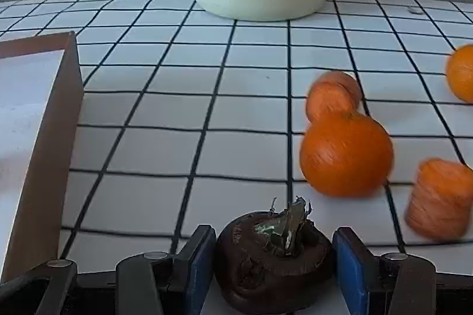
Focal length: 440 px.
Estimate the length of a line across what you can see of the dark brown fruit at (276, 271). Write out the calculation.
Real size ≈ 3.5 cm
Edges: (256, 212), (291, 313)
Apparent size = √((291 − 256)² + (313 − 212)²) = 107 px
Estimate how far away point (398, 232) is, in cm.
18.5
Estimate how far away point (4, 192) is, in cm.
19.1
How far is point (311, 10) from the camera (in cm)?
39.8
